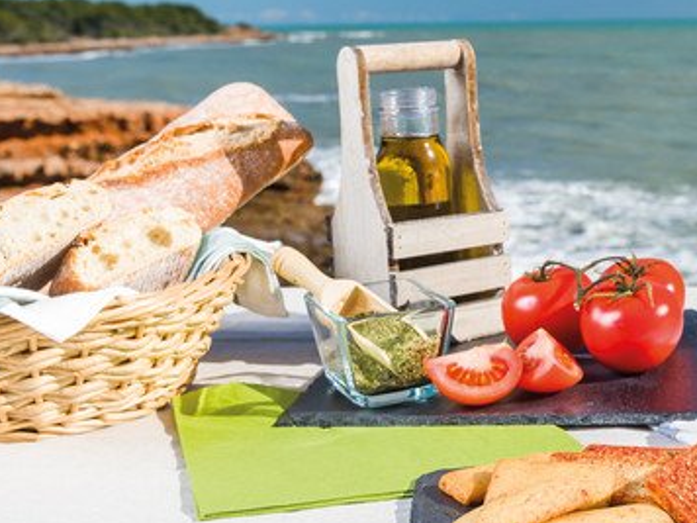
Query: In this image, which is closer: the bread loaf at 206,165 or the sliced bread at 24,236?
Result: The sliced bread.
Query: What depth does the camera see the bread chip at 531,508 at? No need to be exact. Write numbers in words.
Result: Seventy-nine centimetres.
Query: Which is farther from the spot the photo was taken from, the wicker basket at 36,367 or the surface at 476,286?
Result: The surface at 476,286.
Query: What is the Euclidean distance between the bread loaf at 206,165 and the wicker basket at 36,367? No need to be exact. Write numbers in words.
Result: Twenty-nine centimetres.
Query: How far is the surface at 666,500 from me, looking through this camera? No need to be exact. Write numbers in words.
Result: Eighty-one centimetres.
